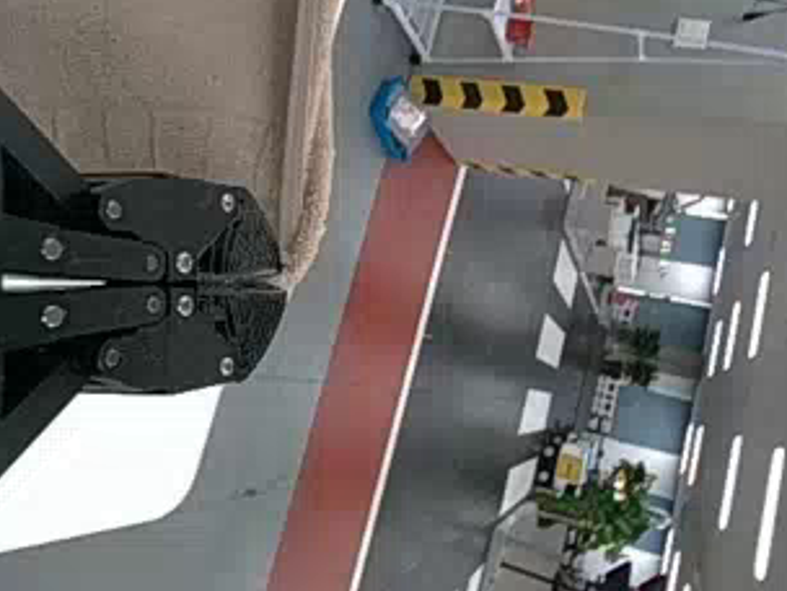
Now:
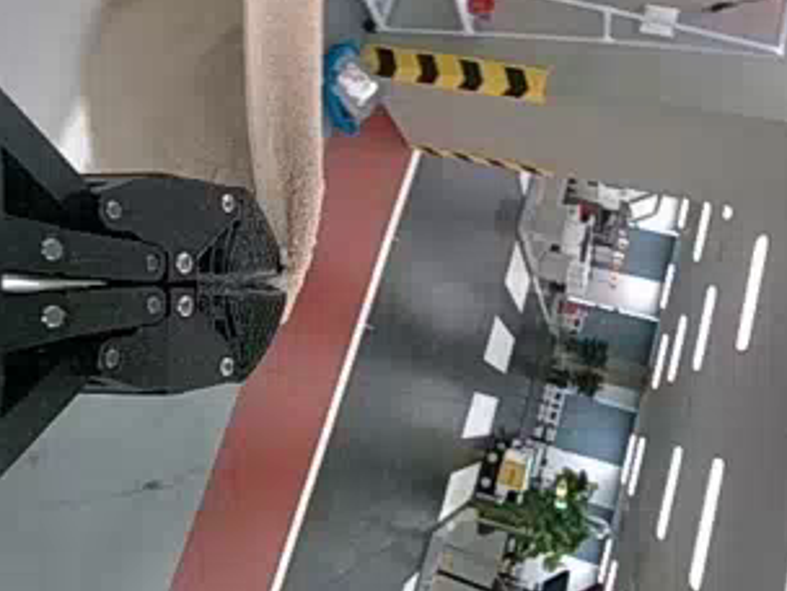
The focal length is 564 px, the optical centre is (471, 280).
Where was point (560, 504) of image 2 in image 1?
[619, 495]
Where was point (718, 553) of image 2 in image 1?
[782, 543]
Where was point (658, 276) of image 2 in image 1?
[710, 261]
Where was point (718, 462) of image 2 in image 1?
[779, 451]
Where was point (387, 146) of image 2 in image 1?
[436, 167]
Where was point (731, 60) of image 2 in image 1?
[765, 68]
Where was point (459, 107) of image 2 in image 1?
[503, 128]
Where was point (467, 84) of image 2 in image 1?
[509, 107]
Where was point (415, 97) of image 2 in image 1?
[461, 121]
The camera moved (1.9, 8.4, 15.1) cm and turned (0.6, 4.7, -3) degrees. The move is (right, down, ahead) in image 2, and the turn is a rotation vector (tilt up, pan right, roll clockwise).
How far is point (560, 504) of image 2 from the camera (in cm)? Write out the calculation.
In image 1: (619, 495)
Lens distortion: small
Corrected for the turn = (619, 495) rotated by (-0.6, -4.7, 3) degrees = (560, 504)
Disparity in x = 560 − 560 = 0 px, too small to triangulate
Depth by eye ≈ 863.5 cm
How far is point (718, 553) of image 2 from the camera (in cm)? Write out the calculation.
In image 1: (782, 543)
Lens distortion: small
Corrected for the turn = (782, 543) rotated by (-0.6, -4.7, 3) degrees = (712, 554)
Disparity in x = 712 − 718 = -6 px, too small to triangulate
Depth by eye ≈ 502.4 cm
